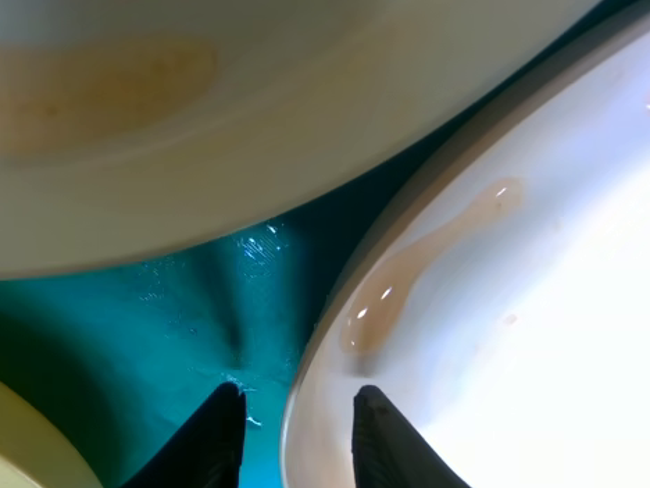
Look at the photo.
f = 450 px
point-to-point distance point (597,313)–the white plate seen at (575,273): 15 millimetres
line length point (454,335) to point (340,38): 66 millimetres
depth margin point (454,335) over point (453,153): 22 millimetres
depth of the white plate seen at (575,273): 96 millimetres
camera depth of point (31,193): 63 millimetres
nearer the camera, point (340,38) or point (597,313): Point (340,38)
